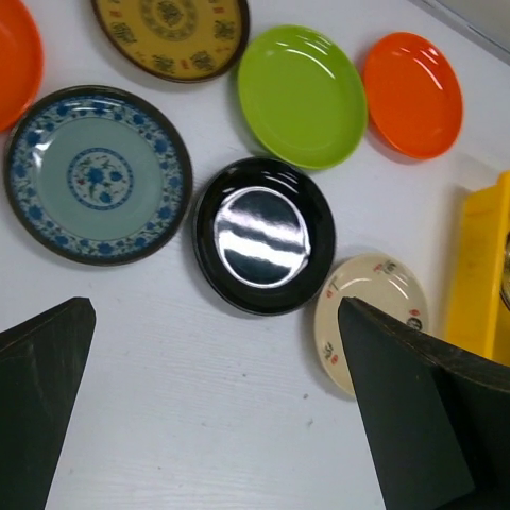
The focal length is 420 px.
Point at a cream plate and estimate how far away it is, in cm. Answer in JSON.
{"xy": [372, 283], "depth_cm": 44.9}
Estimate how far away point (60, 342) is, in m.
0.123
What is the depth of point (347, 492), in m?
0.417
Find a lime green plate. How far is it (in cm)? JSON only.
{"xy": [302, 96], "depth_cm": 42.8}
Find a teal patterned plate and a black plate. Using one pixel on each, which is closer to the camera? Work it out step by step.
Teal patterned plate: at (98, 173), depth ≈ 34.8 cm
Black plate: at (265, 237), depth ≈ 40.4 cm
Compare the depths: 34.8 < 40.4
Answer: teal patterned plate
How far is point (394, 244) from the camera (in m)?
0.466
